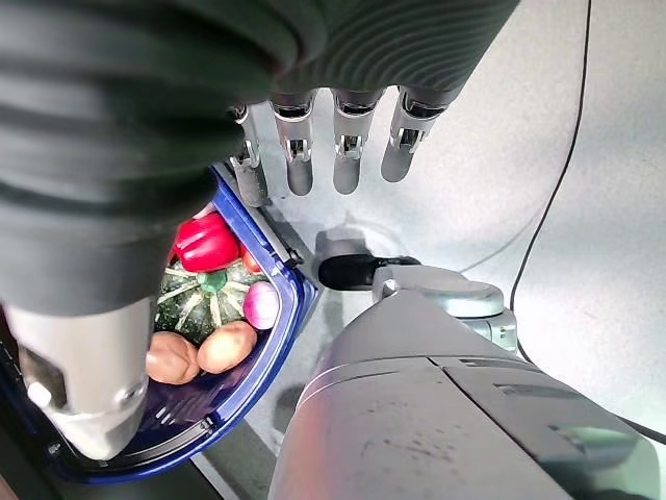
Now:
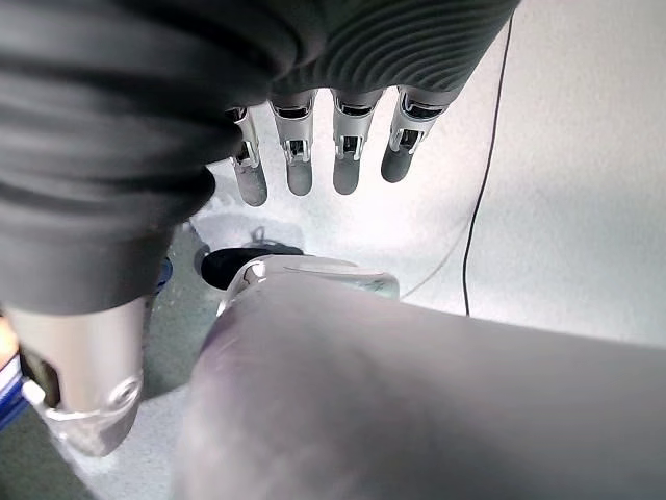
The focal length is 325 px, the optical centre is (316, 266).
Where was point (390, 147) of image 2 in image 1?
on the gripper
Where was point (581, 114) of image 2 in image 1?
out of view
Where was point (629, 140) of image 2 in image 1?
out of view
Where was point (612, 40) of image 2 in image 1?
out of view
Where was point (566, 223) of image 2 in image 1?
out of view
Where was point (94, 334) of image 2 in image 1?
on the gripper
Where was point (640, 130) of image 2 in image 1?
out of view
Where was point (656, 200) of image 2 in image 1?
out of view
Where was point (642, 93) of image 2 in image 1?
out of view
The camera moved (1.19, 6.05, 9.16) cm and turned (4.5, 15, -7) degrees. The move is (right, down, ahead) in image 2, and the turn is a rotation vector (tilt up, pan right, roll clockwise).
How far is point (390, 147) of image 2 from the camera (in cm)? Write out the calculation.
Same point in image 1: it moves with the camera, so can't triangulate
Estimated depth ~ 16.0 cm
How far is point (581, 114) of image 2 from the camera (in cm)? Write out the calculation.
Same point in image 1: out of view, so can't triangulate
Estimated depth ~ 60.6 cm
